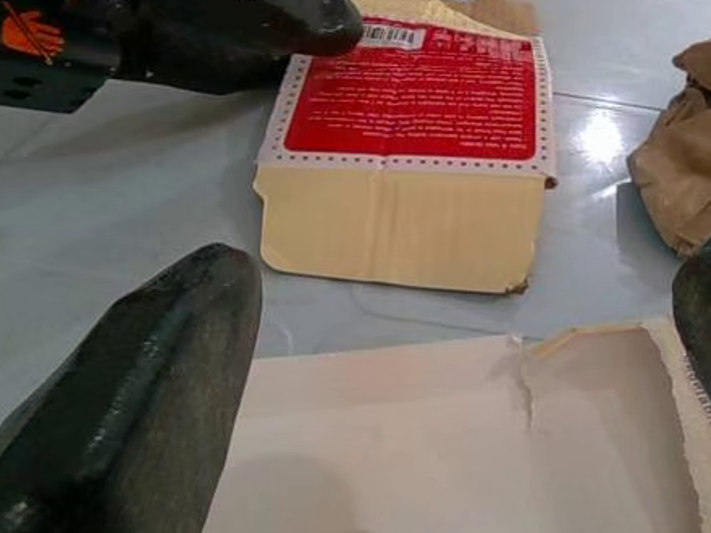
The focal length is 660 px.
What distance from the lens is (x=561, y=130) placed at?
20.0cm

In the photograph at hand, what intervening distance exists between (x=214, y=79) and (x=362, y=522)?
5.58 inches

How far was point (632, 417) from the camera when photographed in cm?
12.4

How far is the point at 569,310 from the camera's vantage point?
15.1 centimetres

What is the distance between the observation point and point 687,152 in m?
0.174

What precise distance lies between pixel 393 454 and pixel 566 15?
0.201m

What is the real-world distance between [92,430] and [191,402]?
0.041 feet

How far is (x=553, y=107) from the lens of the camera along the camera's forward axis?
208mm

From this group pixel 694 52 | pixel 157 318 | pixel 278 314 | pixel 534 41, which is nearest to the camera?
pixel 157 318

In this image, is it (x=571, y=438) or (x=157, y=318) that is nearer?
(x=157, y=318)

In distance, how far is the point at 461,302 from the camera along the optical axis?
0.155 meters

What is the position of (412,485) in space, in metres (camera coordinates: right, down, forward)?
(0.011, 0.040, 0.122)

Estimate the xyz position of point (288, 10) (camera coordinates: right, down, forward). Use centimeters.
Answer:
(-1.9, -7.3, 18.5)

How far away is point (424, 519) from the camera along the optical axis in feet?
0.387

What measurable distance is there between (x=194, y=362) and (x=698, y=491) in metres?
0.091

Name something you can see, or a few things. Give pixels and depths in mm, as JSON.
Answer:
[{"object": "pale torn card", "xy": [450, 475], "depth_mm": 124}]

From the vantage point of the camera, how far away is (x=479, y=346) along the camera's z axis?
14.6 centimetres
